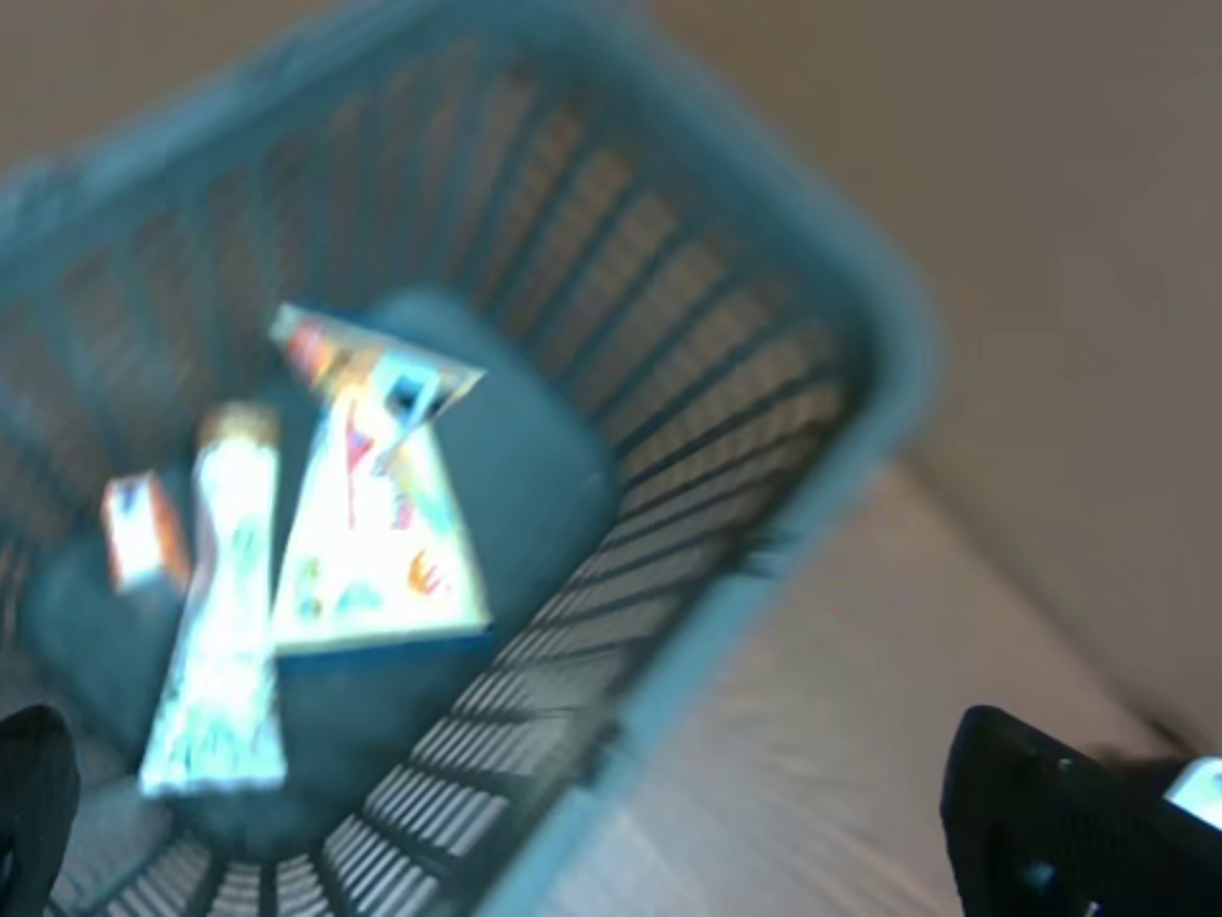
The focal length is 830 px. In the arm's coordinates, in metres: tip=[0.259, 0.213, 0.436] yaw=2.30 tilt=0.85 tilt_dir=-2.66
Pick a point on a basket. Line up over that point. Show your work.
Basket: at (472, 169)
Where the gripper would land: (291, 761)
Offset right in the image ≈ 0.066 m
Offset up in the image ≈ 0.329 m
Image right, in the arm's axes = (cos(yaw), sin(yaw)) = (cos(2.30), sin(2.30)) = (-0.666, 0.746)
Image up, in the arm's axes = (-sin(yaw), cos(yaw)) = (-0.746, -0.666)
Move = offset right × image right + offset up × image up = 0.066 × (-0.666, 0.746) + 0.329 × (-0.746, -0.666) = (-0.289, -0.170) m
Target = tip + move = (0.259, 0.213) + (-0.289, -0.170) = (-0.030, 0.043) m
Length of the move = √((-0.289)² + (-0.170)²) = 0.335 m
Already lined up (within 0.02 m)? 0.335 ≥ 0.02, so no
